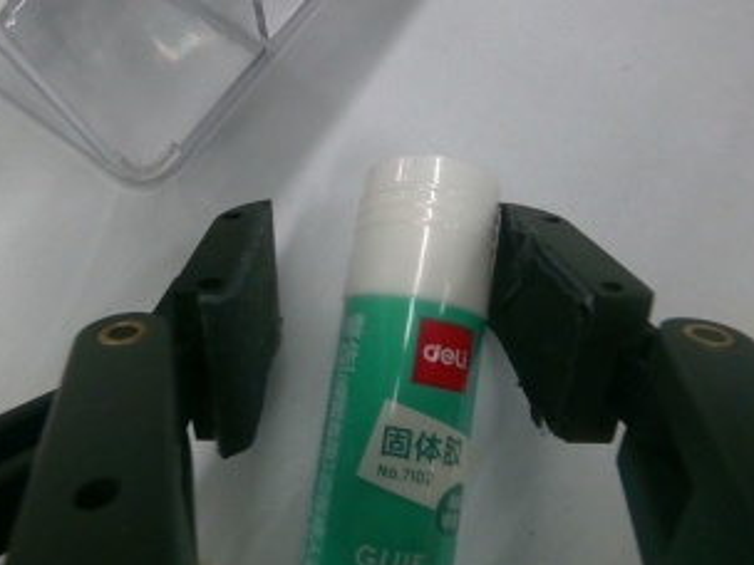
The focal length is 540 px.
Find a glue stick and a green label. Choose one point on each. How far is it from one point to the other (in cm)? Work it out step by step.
Glue stick: at (395, 444), depth ~ 8.1 cm
Green label: at (388, 489), depth ~ 8.0 cm
Gap across the image ~ 0.6 cm
Depth gap = 8.1 - 8.0 = 0.1 cm
Straight-line distance = sqrt(gap across the image**2 + depth gap**2) = sqrt(0.6**2 + 0.1**2) = 0.6 cm
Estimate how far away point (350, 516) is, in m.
0.080
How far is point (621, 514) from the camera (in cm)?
10.3
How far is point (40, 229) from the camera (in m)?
0.115
